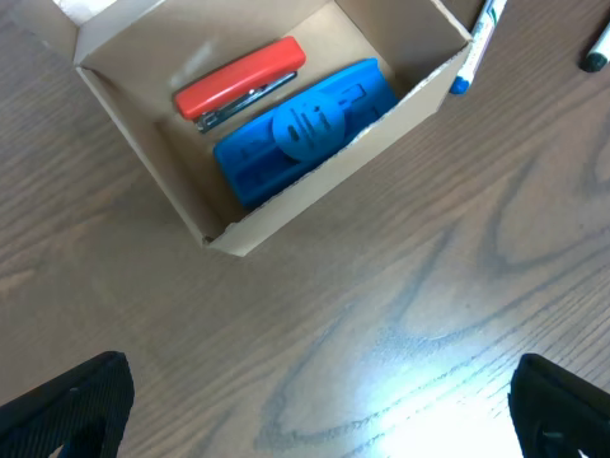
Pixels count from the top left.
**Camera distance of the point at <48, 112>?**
~0.355 m

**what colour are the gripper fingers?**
Black

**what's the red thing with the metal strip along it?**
A stapler

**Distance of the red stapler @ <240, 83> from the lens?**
~0.304 m

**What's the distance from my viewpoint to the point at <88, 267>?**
~0.333 m

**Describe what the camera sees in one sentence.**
An open cardboard box holding a red stapler and a blue plastic object sits on a wood-grain table, with two markers near the top right and black gripper fingers at the bottom corners.

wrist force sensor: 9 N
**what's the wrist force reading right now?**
9 N

